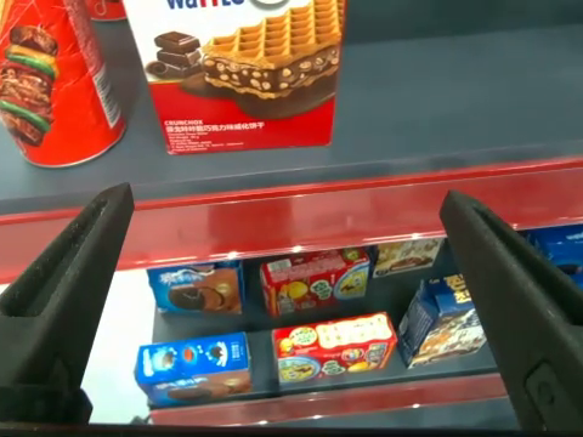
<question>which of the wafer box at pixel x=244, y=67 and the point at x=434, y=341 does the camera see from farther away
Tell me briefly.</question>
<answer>The point at x=434, y=341.</answer>
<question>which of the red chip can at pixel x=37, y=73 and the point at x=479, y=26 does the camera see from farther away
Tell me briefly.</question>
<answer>The point at x=479, y=26.</answer>
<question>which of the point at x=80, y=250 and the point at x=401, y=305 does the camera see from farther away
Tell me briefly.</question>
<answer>The point at x=401, y=305.</answer>
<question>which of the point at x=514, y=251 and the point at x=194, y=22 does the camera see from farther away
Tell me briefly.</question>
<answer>The point at x=194, y=22.</answer>
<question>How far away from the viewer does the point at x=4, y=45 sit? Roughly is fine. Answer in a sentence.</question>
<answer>The point at x=4, y=45 sits about 167 millimeters away.</answer>
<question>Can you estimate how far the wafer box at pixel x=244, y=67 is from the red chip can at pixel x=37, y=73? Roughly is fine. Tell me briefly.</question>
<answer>Somewhere around 100 millimeters.</answer>
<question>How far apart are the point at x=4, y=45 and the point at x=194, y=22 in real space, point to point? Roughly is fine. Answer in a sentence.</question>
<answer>I'd say 88 millimeters.</answer>
